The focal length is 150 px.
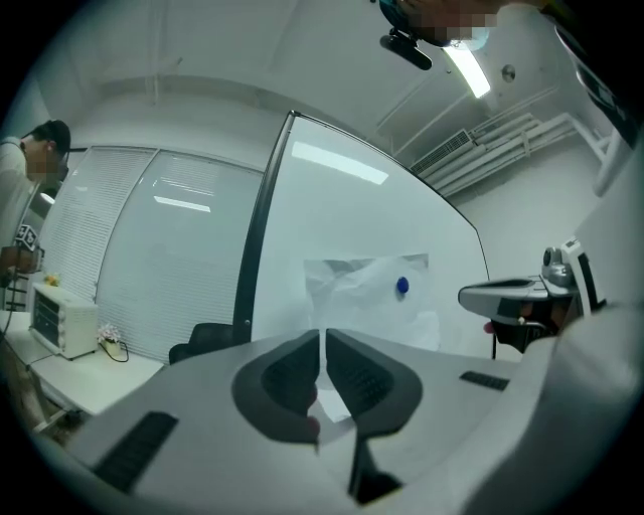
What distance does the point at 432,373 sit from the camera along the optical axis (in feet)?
0.13

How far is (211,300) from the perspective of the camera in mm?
832

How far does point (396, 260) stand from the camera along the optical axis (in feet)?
0.87

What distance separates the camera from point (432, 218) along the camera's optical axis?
399 millimetres

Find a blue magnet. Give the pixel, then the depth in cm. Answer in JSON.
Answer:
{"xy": [403, 287], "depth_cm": 24.5}

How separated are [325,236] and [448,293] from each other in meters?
0.36

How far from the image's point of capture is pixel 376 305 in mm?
216

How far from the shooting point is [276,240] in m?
0.18

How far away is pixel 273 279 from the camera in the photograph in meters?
0.17

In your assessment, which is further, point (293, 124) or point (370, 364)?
point (293, 124)

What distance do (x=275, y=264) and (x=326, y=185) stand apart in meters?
0.16

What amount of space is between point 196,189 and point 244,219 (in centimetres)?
47.0

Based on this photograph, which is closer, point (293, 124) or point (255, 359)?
point (255, 359)

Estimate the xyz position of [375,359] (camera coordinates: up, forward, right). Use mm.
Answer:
(-48, 61, 25)

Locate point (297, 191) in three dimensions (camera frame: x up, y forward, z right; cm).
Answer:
(9.9, 21.9, -3.8)

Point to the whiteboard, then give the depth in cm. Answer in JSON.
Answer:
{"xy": [342, 200], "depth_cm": 25.3}

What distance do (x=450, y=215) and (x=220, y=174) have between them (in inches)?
62.10

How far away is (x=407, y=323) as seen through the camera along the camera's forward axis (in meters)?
0.23

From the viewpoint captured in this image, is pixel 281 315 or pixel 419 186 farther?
pixel 419 186
